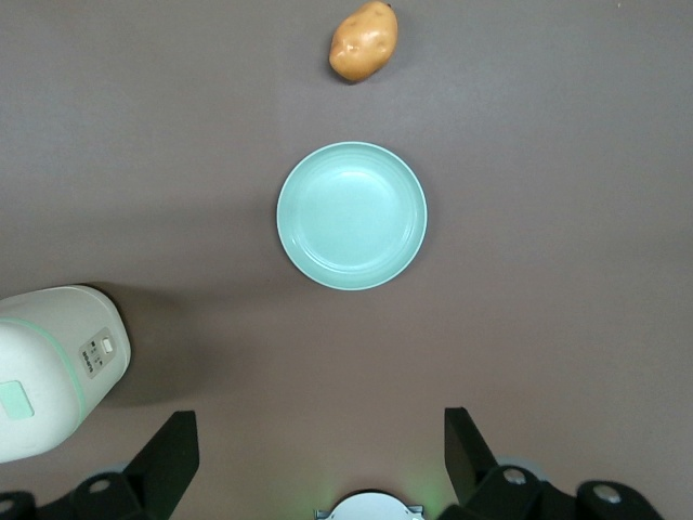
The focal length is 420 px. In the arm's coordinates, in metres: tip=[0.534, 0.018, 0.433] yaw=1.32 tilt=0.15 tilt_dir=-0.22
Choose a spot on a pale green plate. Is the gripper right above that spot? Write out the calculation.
Pale green plate: pixel (352, 200)
Where the gripper would land: (343, 214)
Gap right in the picture ~ 0.013 m
Gap up in the picture ~ 0.018 m
Picture right, in the arm's axes = (cos(yaw), sin(yaw)) = (cos(1.32), sin(1.32)) = (0.248, 0.969)
Picture up, in the arm's axes = (-sin(yaw), cos(yaw)) = (-0.969, 0.248)
Move = gap right * picture right + gap up * picture up = 0.013 * (0.248, 0.969) + 0.018 * (-0.969, 0.248) = (-0.014, 0.017) m
Target = tip + move = (0.534, 0.018) + (-0.014, 0.017) = (0.520, 0.035) m
Distance to move = sqrt((-0.014)**2 + 0.017**2) = 0.022 m
Lined up (within 0.02 m)? 0.022 >= 0.02, so no
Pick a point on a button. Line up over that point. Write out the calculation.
Button: pixel (13, 395)
Where the gripper would land: (343, 214)
Gap right in the picture ~ -0.345 m
Gap up in the picture ~ -0.150 m
Picture right, in the arm's axes = (cos(yaw), sin(yaw)) = (cos(1.32), sin(1.32)) = (0.248, 0.969)
Picture up, in the arm's axes = (-sin(yaw), cos(yaw)) = (-0.969, 0.248)
Move = gap right * picture right + gap up * picture up = -0.345 * (0.248, 0.969) + (-0.150) * (-0.969, 0.248) = (0.060, -0.372) m
Target = tip + move = (0.534, 0.018) + (0.060, -0.372) = (0.594, -0.354) m
Distance to move = sqrt(0.060**2 + (-0.372)**2) = 0.377 m
Lined up already (within 0.02 m)? 0.377 >= 0.02, so no
